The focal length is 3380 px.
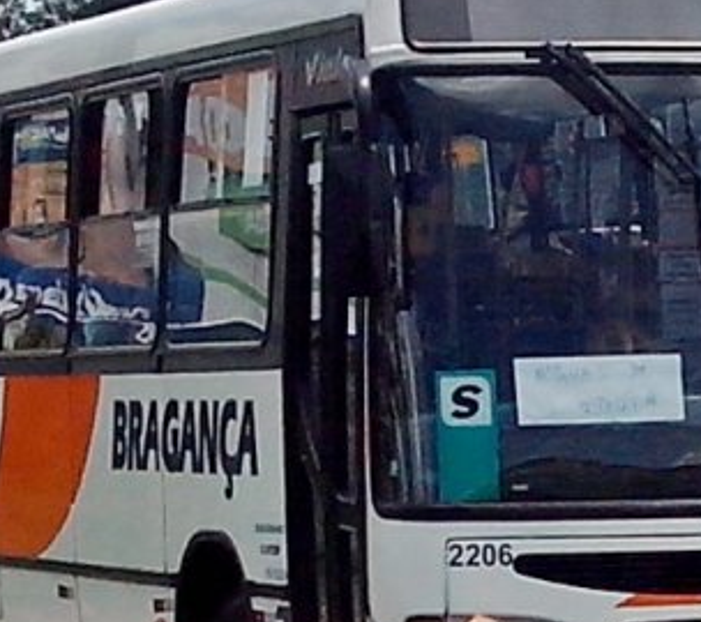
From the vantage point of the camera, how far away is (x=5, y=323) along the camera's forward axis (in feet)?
48.4

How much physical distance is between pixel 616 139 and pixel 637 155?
0.09 metres

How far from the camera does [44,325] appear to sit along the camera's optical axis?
46.8 ft

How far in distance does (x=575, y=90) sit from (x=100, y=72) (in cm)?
320

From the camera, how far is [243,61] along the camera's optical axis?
12.5m

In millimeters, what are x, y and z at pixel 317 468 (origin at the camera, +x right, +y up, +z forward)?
(-114, -537, 11488)

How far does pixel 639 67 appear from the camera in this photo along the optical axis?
11.3m

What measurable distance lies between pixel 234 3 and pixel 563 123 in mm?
1959

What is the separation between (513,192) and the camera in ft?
36.4

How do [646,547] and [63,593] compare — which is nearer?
[646,547]

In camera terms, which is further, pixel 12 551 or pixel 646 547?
pixel 12 551

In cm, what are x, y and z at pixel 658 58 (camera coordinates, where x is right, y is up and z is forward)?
(103, 85, 1134)

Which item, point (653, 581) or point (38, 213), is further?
point (38, 213)

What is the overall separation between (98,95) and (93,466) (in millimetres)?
1519

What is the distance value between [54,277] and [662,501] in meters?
3.94

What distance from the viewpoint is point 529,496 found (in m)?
10.9

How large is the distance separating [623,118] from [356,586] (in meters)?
1.78

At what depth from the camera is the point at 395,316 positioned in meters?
11.0

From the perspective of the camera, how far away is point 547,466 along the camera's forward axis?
11.0 metres

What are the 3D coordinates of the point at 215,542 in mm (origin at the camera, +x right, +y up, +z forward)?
(-498, -856, 12489)

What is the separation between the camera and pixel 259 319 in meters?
12.0
